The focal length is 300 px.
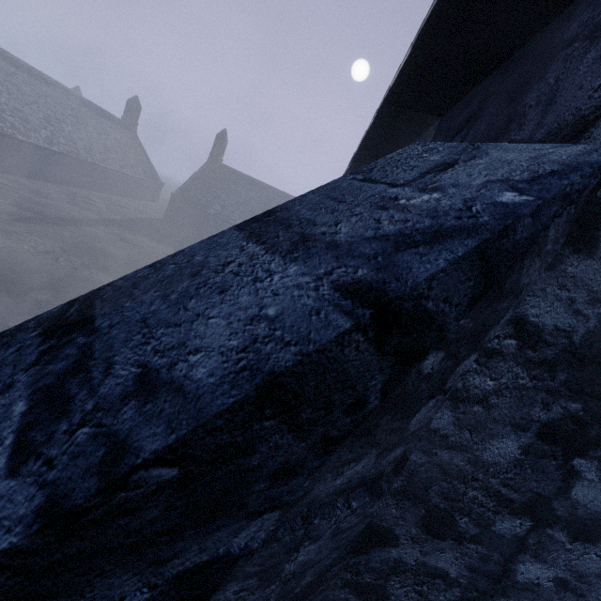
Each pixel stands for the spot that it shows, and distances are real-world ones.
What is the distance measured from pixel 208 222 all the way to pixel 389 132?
117 feet

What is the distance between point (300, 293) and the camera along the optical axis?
614 mm

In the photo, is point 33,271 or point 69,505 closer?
point 69,505

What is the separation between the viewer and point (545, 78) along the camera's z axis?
1.30 m

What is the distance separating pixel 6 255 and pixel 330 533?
625 inches

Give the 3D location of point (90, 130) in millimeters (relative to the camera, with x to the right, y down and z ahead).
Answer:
(-23943, -19444, 34281)

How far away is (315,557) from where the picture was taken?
1.02 metres

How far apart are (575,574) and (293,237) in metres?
1.76

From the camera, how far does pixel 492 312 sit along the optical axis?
0.86 metres

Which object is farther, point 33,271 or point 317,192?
point 33,271

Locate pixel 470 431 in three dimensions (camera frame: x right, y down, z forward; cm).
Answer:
(61, 47, 108)

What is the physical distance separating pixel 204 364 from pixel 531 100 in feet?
5.77

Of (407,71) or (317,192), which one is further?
(407,71)

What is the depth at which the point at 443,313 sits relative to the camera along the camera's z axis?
0.68 m

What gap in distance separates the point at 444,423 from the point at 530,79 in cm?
163

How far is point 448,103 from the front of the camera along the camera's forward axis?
2418 mm

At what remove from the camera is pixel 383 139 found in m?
3.54

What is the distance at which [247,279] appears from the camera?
71cm

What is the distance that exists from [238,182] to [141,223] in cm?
1549

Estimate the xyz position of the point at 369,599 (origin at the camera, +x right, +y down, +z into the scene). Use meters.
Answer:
(0.29, 1.26, 1.27)

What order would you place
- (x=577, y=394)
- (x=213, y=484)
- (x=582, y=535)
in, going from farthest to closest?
(x=582, y=535)
(x=577, y=394)
(x=213, y=484)

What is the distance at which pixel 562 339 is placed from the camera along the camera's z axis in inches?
39.3

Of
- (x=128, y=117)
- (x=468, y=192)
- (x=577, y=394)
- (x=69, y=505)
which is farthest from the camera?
(x=128, y=117)
